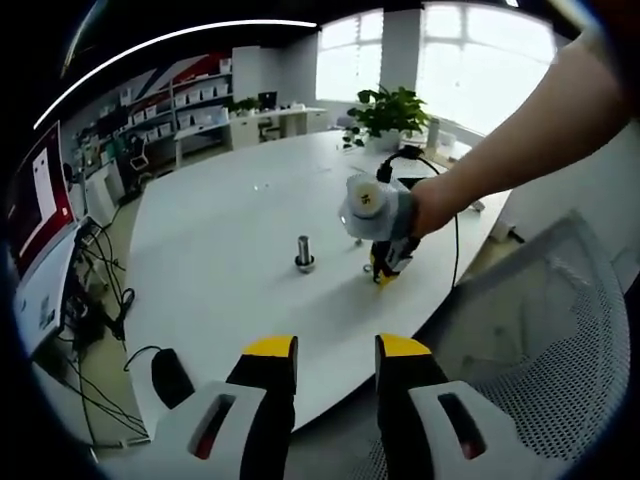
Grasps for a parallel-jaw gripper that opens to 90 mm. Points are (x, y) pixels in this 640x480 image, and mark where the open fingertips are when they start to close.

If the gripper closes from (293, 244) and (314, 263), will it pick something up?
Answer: Yes

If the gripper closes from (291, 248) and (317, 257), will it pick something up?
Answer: Yes

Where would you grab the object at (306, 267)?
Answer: [[291, 254], [317, 252]]

